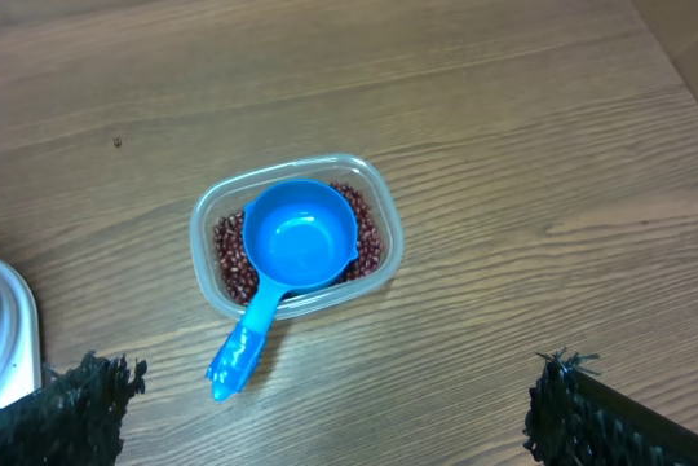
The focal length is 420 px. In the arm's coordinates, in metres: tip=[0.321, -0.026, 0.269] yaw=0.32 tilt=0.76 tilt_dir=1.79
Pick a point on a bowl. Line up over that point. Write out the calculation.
Bowl: at (336, 167)
Where the gripper would land: (305, 377)
Offset right in the image ~ 0.019 m
Offset up in the image ~ 0.165 m
Image right, in the arm's axes = (cos(yaw), sin(yaw)) = (cos(0.32), sin(0.32)) = (0.949, 0.315)
Image up, in the arm's axes = (-sin(yaw), cos(yaw)) = (-0.315, 0.949)
Move = offset right * image right + offset up * image up = 0.019 * (0.949, 0.315) + 0.165 * (-0.315, 0.949) = (-0.034, 0.163) m
New position = tip + move = (0.321, -0.026) + (-0.034, 0.163) = (0.287, 0.137) m
Length of the move = sqrt((-0.034)**2 + 0.163**2) = 0.167 m
Already lined up (within 0.02 m)? 0.167 >= 0.02, so no
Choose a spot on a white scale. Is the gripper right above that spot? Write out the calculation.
White scale: at (4, 377)
Where the gripper would land: (305, 377)
Offset right in the image ~ -0.231 m
Offset up in the image ~ -0.003 m
Image right, in the arm's axes = (cos(yaw), sin(yaw)) = (cos(0.32), sin(0.32)) = (0.949, 0.315)
Image up, in the arm's axes = (-sin(yaw), cos(yaw)) = (-0.315, 0.949)
Move = offset right * image right + offset up * image up = -0.231 * (0.949, 0.315) + (-0.003) * (-0.315, 0.949) = (-0.218, -0.076) m
New position = tip + move = (0.321, -0.026) + (-0.218, -0.076) = (0.103, -0.102) m
Length of the move = sqrt((-0.218)**2 + (-0.076)**2) = 0.231 m
Lined up (within 0.02 m)? 0.231 >= 0.02, so no
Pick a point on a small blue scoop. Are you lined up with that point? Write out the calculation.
Small blue scoop: at (300, 220)
Where the gripper would land: (305, 377)
Offset right in the image ~ -0.009 m
Offset up in the image ~ 0.128 m
Image right, in the arm's axes = (cos(yaw), sin(yaw)) = (cos(0.32), sin(0.32)) = (0.949, 0.315)
Image up, in the arm's axes = (-sin(yaw), cos(yaw)) = (-0.315, 0.949)
Move = offset right * image right + offset up * image up = -0.009 * (0.949, 0.315) + 0.128 * (-0.315, 0.949) = (-0.049, 0.119) m
New position = tip + move = (0.321, -0.026) + (-0.049, 0.119) = (0.272, 0.093) m
Length of the move = sqrt((-0.049)**2 + 0.119**2) = 0.129 m
Lined up (within 0.02 m)? 0.129 >= 0.02, so no
